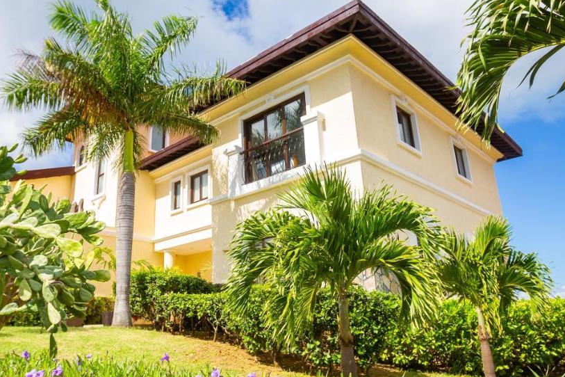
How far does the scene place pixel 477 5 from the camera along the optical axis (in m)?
5.06

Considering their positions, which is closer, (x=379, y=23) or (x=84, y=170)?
(x=379, y=23)

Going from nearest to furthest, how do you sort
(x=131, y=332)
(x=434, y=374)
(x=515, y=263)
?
(x=515, y=263)
(x=434, y=374)
(x=131, y=332)

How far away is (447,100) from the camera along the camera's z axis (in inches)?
591

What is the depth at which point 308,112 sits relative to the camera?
12318 mm

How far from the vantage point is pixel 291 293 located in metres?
4.91

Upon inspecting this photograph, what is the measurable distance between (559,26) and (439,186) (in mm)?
9807

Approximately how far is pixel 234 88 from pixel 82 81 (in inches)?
158

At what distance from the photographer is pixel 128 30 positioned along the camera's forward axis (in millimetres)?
12218

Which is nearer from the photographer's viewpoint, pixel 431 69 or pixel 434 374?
pixel 434 374

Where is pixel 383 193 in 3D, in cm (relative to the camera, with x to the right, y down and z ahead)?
(116, 6, 548)

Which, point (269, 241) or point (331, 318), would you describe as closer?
point (269, 241)

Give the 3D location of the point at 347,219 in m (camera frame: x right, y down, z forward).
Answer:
(0.68, 0.33, 5.03)

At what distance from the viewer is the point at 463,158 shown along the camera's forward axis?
16791 mm

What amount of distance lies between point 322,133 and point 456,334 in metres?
5.72

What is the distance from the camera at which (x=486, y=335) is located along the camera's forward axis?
22.4 ft

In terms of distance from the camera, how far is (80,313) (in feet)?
11.0

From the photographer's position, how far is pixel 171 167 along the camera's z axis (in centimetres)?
1804

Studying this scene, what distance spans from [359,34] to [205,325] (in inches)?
320

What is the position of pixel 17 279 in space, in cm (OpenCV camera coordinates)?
(-171, 59, 281)

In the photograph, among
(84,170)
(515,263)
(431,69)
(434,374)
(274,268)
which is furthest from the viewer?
(84,170)

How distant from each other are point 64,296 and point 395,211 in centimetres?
344

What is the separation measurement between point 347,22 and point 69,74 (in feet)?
23.2
